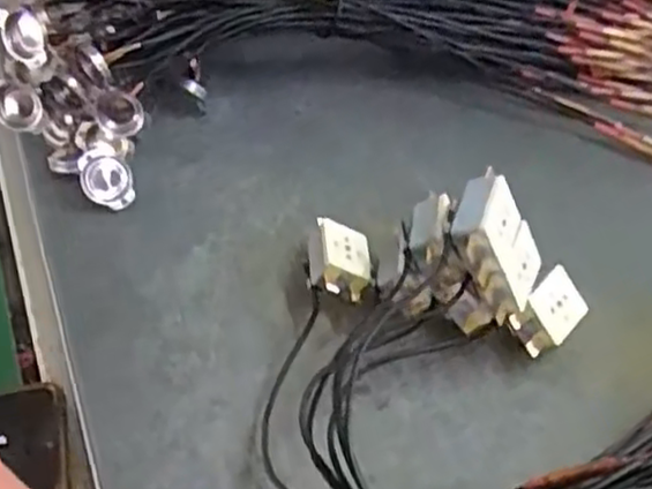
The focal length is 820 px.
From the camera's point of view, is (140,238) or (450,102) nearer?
(140,238)

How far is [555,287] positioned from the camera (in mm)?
397

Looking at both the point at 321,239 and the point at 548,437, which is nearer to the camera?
the point at 548,437

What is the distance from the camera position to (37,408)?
0.395 metres

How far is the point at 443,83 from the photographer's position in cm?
56.5

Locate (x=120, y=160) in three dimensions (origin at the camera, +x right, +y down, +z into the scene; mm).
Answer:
(-117, -47, 463)

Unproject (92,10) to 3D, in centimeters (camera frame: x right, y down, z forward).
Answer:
(-14.4, -14.4, 50.3)

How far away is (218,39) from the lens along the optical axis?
1.714 ft

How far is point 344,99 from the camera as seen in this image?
1.805ft

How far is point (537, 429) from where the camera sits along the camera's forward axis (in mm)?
372

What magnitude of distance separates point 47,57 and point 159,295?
0.151 m

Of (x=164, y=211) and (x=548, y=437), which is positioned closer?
(x=548, y=437)

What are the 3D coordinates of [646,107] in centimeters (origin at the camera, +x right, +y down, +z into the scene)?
(21.4, -9.1, 54.7)

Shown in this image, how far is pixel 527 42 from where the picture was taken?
567 mm

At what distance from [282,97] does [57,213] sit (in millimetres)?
176

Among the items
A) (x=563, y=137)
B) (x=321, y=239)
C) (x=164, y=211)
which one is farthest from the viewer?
(x=563, y=137)

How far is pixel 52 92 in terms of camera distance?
46.8cm

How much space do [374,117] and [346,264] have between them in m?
0.161

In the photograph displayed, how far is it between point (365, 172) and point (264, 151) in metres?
0.066

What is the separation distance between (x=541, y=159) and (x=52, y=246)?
306mm

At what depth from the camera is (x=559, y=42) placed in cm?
56.7

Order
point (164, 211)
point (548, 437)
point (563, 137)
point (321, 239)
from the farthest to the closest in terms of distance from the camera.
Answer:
point (563, 137) → point (164, 211) → point (321, 239) → point (548, 437)
